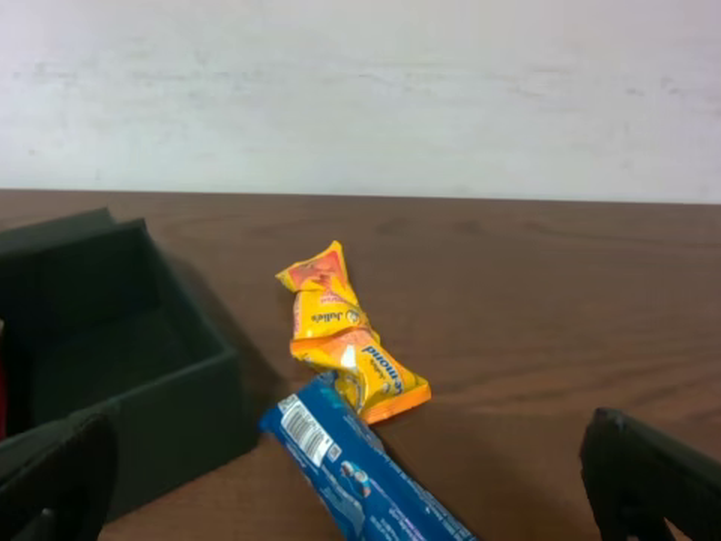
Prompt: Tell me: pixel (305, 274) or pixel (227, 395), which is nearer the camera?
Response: pixel (227, 395)

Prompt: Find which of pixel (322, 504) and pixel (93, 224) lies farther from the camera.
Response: pixel (93, 224)

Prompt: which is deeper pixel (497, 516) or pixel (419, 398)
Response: pixel (419, 398)

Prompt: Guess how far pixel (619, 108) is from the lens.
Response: 22.1 inches

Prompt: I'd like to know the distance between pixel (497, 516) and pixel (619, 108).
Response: 19.3 inches

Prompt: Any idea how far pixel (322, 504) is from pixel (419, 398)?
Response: 3.7 inches

